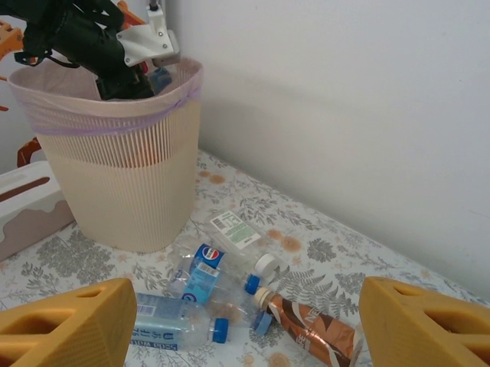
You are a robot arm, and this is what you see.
Prompt: With pixel x increasing to the right, is the brown bottle at [334, 342]'s x-coordinate minus the image centre's x positive or negative?
Response: positive

Prompt: Imagine showing someone this image flipped left-to-right; which object would they see farther right, the blue label at [197, 290] or the brown bottle at [334, 342]?
Response: the blue label

